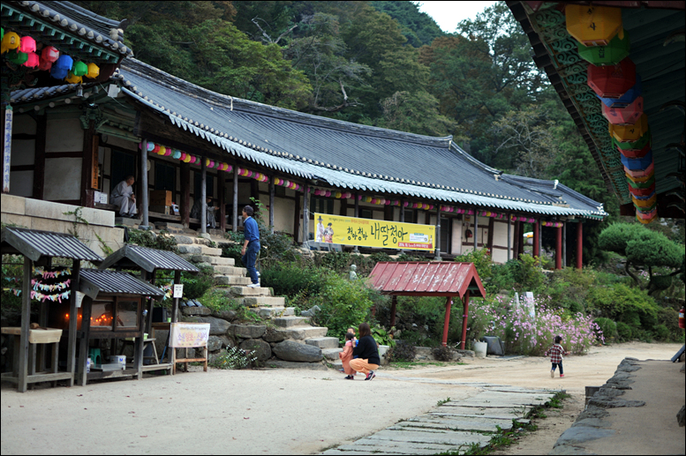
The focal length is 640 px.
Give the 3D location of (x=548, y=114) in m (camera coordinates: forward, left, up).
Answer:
(45.25, -14.54, 8.05)

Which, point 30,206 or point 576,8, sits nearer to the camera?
point 576,8

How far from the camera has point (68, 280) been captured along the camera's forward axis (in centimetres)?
867

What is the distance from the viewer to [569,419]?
328 inches

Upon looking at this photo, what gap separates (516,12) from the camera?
480 cm

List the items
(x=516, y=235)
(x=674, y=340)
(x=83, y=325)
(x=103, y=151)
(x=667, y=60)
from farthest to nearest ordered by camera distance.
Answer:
(x=516, y=235)
(x=674, y=340)
(x=103, y=151)
(x=83, y=325)
(x=667, y=60)

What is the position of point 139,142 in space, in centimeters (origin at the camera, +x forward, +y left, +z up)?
(1606, 512, 215)

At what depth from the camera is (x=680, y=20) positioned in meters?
4.07

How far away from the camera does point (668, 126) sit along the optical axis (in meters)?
5.77

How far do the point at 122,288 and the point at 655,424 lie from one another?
6945mm

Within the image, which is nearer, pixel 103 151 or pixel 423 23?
pixel 103 151

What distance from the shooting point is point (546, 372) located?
46.9ft

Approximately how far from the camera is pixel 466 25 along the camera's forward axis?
54000 millimetres

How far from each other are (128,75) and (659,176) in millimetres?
15492

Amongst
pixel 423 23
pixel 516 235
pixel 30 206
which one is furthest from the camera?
pixel 423 23

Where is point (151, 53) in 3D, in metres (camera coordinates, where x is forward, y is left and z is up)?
(29.92, 8.95, 8.17)

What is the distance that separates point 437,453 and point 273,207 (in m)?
14.5

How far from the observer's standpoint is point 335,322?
1403 centimetres

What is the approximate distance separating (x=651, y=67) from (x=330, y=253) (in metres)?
15.8

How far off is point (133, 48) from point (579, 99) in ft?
89.9

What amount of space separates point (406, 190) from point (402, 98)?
20697 millimetres

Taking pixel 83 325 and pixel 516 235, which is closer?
pixel 83 325

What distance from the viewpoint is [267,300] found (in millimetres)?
13695
